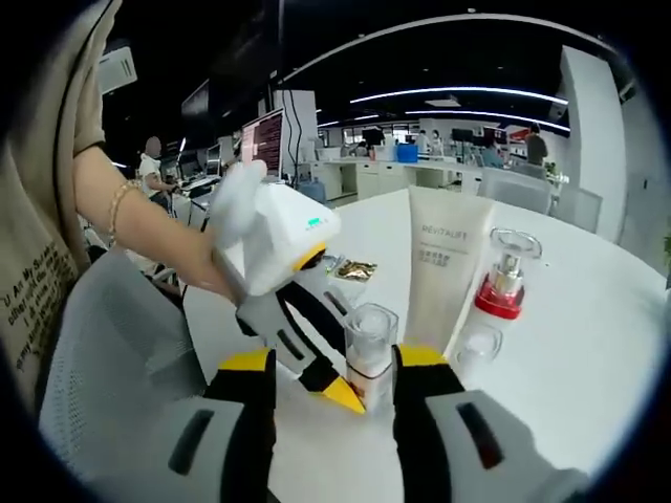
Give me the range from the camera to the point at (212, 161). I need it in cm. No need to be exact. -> About 136 centimeters.
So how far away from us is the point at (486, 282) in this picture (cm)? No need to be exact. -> About 12 centimeters.
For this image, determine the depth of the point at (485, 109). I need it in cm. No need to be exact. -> About 363 centimeters.
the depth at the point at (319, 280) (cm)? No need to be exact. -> About 19 centimeters.
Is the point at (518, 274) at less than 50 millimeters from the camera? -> No.
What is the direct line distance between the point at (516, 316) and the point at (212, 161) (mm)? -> About 1768 millimeters.
